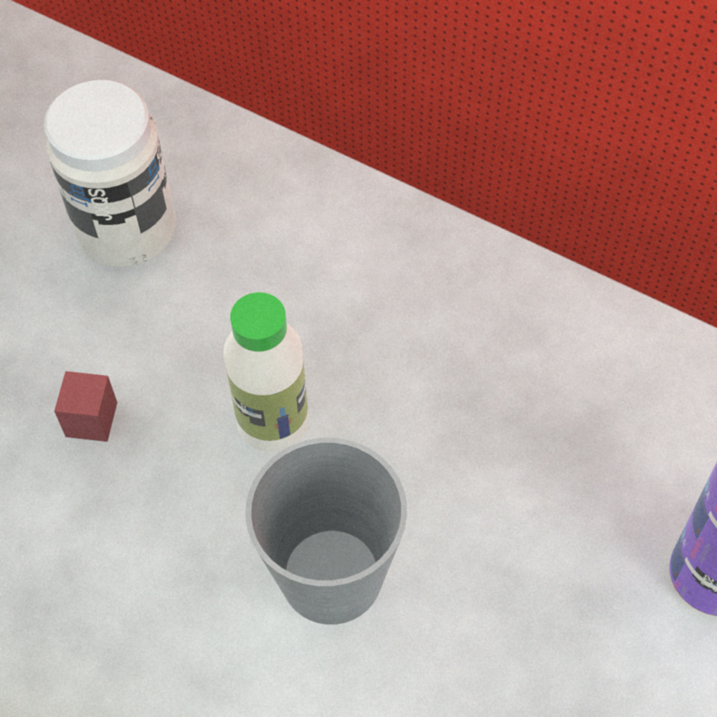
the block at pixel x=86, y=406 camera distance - 788 mm.
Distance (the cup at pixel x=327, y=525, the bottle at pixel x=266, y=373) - 102 mm.
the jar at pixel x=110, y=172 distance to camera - 795 mm.
